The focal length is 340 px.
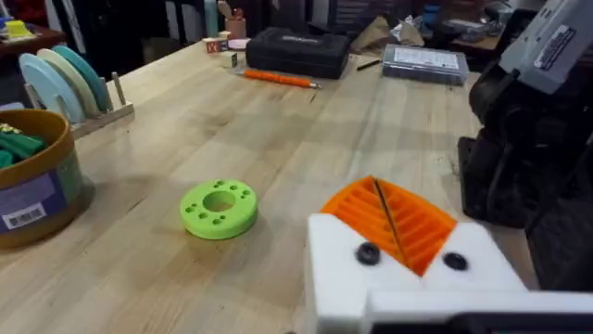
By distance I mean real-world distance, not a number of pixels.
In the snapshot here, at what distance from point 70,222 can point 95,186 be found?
0.066 metres

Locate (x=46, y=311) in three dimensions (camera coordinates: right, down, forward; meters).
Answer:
(-0.217, 0.124, 0.297)

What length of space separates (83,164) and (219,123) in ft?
0.696

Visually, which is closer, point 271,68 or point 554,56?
point 554,56

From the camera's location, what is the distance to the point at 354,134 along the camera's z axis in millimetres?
576

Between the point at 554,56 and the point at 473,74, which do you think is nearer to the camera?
the point at 554,56

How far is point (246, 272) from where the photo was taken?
339 millimetres

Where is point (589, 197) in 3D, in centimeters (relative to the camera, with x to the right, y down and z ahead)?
(146.0, 13.2, 166.4)

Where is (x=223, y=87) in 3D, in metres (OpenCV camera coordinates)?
(-0.148, -0.175, 0.715)

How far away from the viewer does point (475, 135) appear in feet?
1.946

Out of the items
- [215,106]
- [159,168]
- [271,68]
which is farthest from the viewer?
[271,68]

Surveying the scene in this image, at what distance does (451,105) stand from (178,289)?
24.43 inches

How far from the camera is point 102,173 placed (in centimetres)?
45.9

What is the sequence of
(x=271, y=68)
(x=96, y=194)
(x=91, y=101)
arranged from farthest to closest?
(x=271, y=68) > (x=91, y=101) > (x=96, y=194)

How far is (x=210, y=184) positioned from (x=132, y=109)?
292 mm

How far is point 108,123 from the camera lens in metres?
0.568

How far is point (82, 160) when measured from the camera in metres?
0.482

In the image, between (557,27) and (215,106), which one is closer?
(557,27)

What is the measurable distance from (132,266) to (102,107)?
0.329 m

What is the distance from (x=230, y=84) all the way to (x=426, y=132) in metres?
0.413

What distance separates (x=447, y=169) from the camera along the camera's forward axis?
50.6cm

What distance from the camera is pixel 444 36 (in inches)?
54.52

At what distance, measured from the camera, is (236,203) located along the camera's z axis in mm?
391
